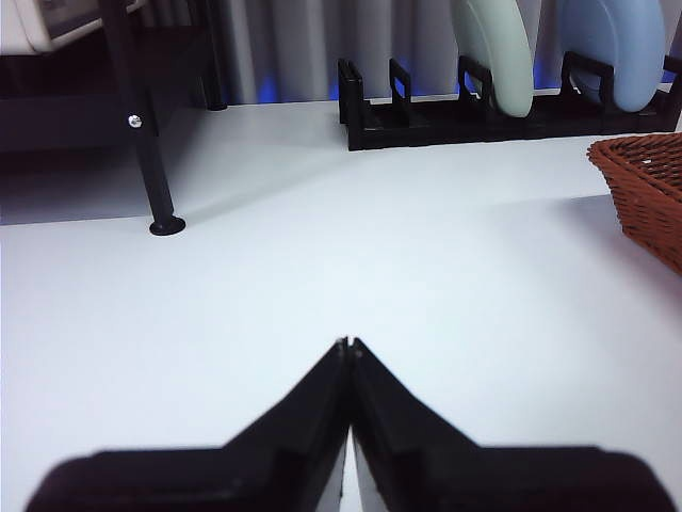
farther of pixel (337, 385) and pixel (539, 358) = pixel (539, 358)
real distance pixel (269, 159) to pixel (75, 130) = 8.8 inches
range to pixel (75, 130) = 13.5 inches
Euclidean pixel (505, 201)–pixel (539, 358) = 8.0 inches
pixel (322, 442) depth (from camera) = 3.4 inches
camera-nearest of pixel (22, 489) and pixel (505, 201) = pixel (22, 489)
